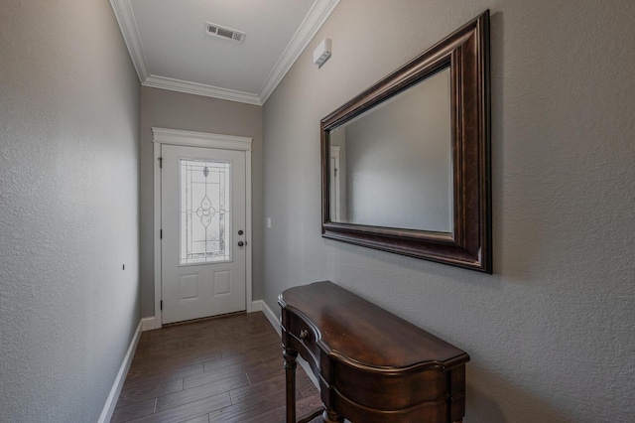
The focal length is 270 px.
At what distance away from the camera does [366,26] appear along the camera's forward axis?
147cm

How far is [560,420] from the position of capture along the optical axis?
2.36 feet

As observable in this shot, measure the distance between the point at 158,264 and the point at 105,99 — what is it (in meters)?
1.88

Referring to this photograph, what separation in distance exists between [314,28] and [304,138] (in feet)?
2.58

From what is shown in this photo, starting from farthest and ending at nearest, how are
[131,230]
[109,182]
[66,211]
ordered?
[131,230], [109,182], [66,211]

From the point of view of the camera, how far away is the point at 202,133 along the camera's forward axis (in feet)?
10.3

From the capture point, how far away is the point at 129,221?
238 centimetres

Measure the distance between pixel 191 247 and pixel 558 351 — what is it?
3.19 metres

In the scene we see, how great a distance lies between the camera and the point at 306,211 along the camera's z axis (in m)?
2.20

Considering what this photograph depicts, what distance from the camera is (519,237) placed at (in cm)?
80

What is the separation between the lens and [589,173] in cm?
67

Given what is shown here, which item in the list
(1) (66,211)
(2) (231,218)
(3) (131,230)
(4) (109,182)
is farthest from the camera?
(2) (231,218)

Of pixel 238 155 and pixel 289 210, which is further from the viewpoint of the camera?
pixel 238 155

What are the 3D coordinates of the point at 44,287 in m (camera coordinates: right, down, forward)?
(-1.00, 0.28, 1.00)

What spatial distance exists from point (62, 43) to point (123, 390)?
2.17 metres

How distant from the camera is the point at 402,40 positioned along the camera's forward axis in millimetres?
1229

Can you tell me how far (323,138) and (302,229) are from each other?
0.80m

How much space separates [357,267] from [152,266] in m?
2.51

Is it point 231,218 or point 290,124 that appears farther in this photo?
point 231,218

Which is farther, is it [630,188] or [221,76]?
[221,76]

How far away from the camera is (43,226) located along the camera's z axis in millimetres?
995

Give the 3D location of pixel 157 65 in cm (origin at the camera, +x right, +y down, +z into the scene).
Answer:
(-155, -142, 265)

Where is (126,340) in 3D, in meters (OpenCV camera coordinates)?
(-1.56, 1.05, 2.23)
